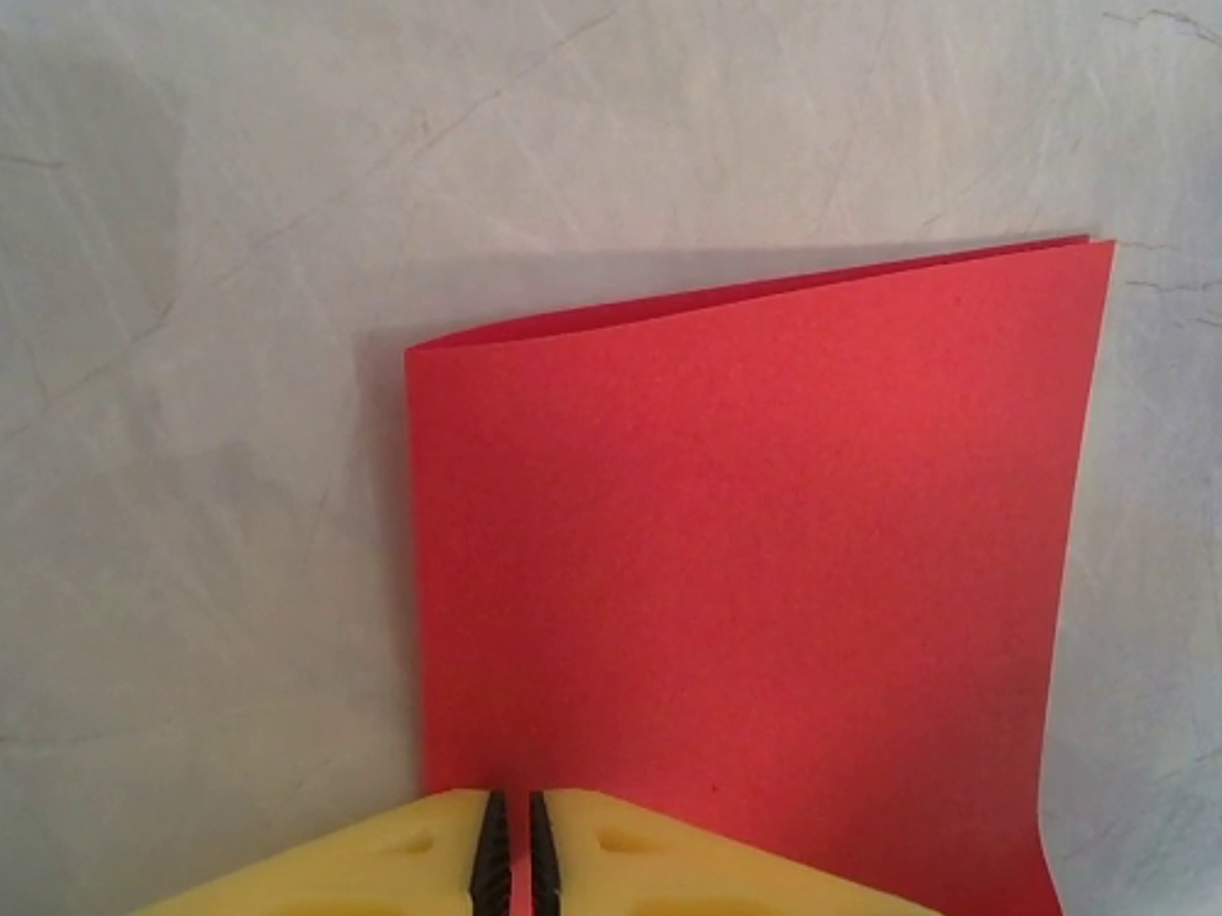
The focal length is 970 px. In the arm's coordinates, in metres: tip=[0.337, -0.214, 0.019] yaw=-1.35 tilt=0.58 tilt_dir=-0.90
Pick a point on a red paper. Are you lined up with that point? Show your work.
Red paper: pixel (743, 530)
Going straight down, the gripper lands at: (507, 828)
Offset right in the picture ≈ 0.025 m
Offset up in the picture ≈ 0.028 m
Picture right, in the arm's axes = (cos(yaw), sin(yaw)) = (cos(-1.35), sin(-1.35)) = (0.219, -0.976)
Picture up, in the arm's axes = (-sin(yaw), cos(yaw)) = (0.976, 0.219)
Move = offset right × picture right + offset up × picture up = 0.025 × (0.219, -0.976) + 0.028 × (0.976, 0.219) = (0.033, -0.018) m
New position = tip + move = (0.337, -0.214) + (0.033, -0.018) = (0.370, -0.232) m
Distance to move = √(0.033² + (-0.018)²) = 0.038 m
Lined up (within 0.02 m)? 0.038 ≥ 0.02, so no
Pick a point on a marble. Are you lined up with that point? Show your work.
Marble: pixel (121, 170)
Going straight down, the gripper lands at: (507, 828)
Offset right in the picture ≈ -0.031 m
Offset up in the picture ≈ 0.060 m
Picture right, in the arm's axes = (cos(yaw), sin(yaw)) = (cos(-1.35), sin(-1.35)) = (0.219, -0.976)
Picture up, in the arm's axes = (-sin(yaw), cos(yaw)) = (0.976, 0.219)
Move = offset right × picture right + offset up × picture up = -0.031 × (0.219, -0.976) + 0.060 × (0.976, 0.219) = (0.052, 0.043) m
New position = tip + move = (0.337, -0.214) + (0.052, 0.043) = (0.389, -0.171) m
Distance to move = √(0.052² + 0.043²) = 0.067 m
Lined up (within 0.02 m)? 0.067 ≥ 0.02, so no
